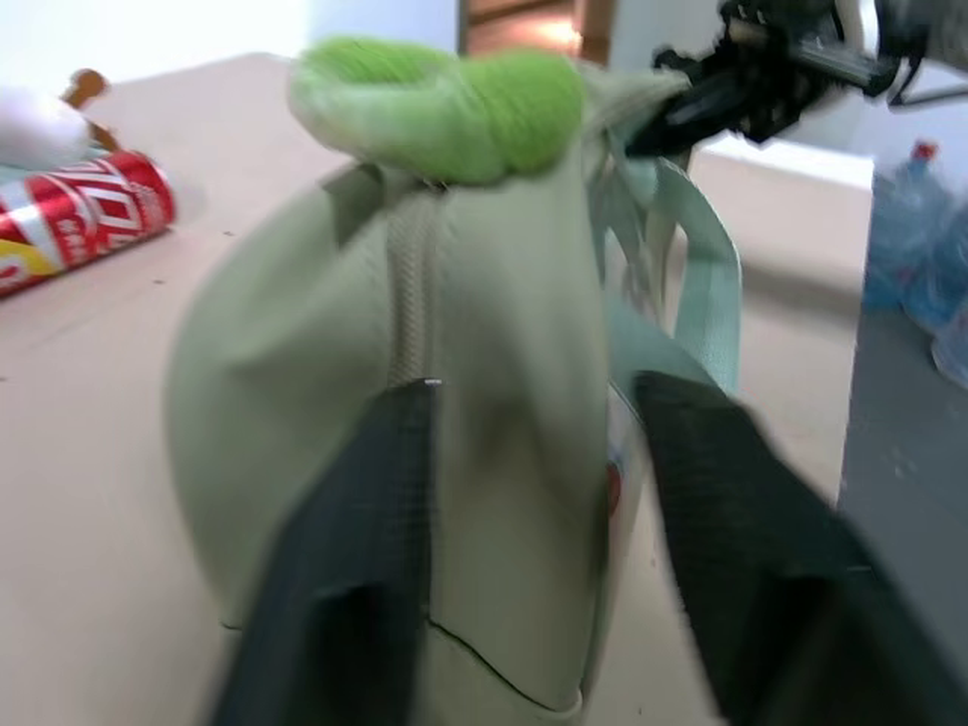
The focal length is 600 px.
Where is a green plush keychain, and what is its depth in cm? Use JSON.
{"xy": [451, 120], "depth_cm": 12.0}
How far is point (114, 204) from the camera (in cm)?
35.5
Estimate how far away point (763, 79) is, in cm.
25.5
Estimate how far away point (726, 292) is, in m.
0.233
